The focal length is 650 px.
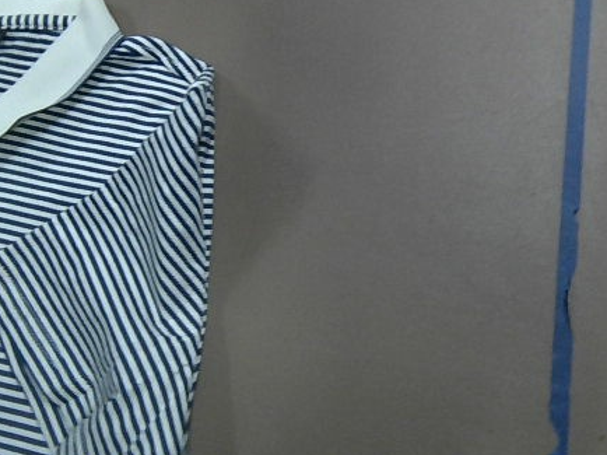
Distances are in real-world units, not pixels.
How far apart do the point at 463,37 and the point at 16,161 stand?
294 mm

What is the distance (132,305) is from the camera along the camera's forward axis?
37.3 centimetres

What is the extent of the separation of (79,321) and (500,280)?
0.784ft

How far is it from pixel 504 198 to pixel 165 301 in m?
0.201

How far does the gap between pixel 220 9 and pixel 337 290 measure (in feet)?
0.678

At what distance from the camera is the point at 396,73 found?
1.301 feet

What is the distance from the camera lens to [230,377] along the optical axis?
1.184 ft

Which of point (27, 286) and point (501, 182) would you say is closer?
point (501, 182)

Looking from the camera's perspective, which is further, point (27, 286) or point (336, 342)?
point (27, 286)

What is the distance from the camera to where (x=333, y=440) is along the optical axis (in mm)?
341

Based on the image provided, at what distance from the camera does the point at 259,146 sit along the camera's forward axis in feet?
1.309

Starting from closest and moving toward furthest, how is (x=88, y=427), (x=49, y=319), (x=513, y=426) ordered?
1. (x=513, y=426)
2. (x=88, y=427)
3. (x=49, y=319)

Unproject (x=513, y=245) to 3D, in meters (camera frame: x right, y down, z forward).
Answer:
(0.117, 0.010, 0.354)

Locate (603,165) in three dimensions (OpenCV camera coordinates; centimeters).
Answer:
(17.0, -3.5, 35.9)

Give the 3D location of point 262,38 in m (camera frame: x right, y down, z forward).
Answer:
(-0.027, -0.122, 0.420)

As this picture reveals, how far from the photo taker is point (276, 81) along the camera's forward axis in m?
0.409

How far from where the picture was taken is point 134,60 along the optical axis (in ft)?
1.396

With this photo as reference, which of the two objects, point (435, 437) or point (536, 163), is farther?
point (536, 163)

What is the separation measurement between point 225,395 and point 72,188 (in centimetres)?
16.3

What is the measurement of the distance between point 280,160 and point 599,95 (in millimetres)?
191

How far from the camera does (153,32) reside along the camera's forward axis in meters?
0.437

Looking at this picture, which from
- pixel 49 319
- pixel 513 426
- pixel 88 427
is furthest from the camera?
pixel 49 319

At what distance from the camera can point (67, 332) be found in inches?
14.83
